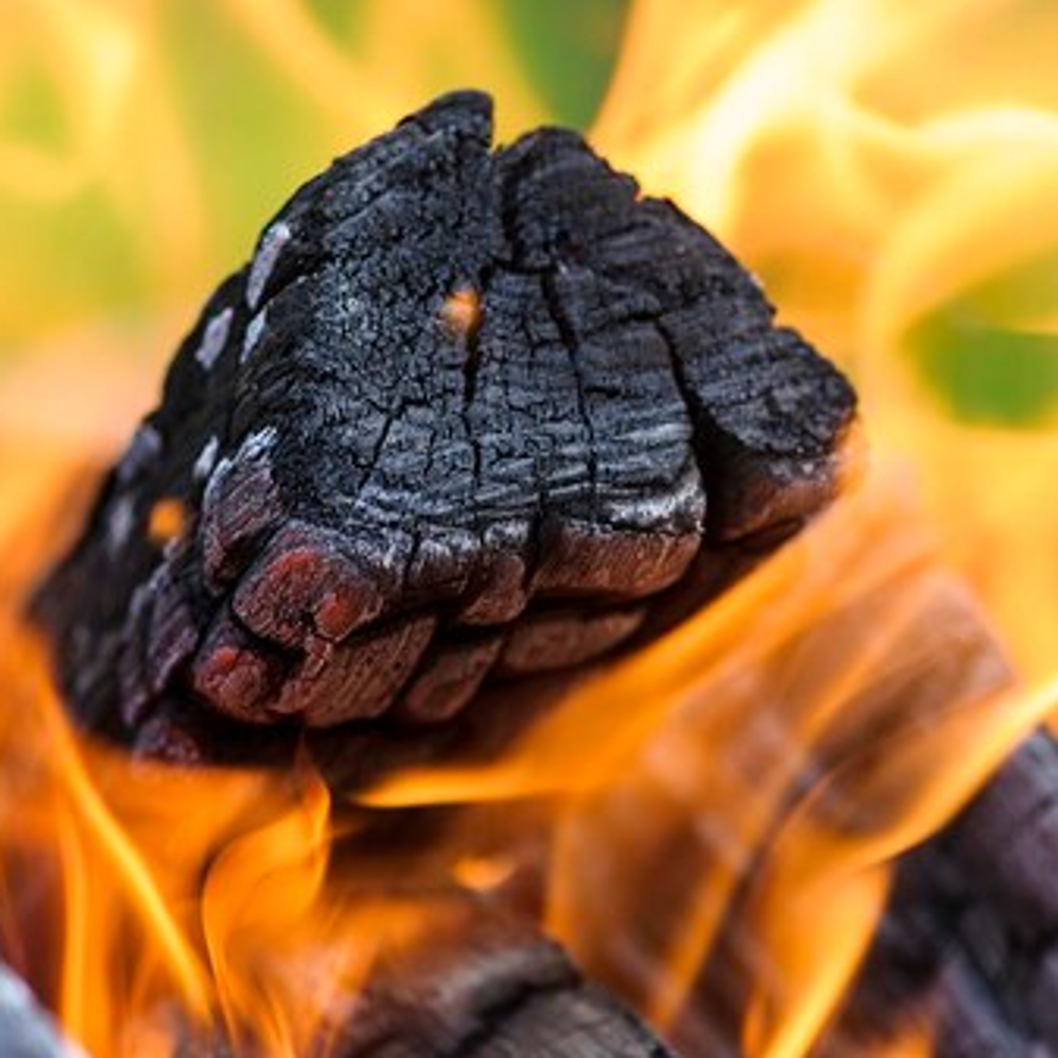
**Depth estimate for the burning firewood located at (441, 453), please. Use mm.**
328 millimeters

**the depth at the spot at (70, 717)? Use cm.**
36.5 centimeters

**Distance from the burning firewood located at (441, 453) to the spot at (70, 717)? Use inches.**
2.6 inches

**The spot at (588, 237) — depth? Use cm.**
34.9 centimeters

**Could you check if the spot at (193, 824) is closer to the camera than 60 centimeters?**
yep

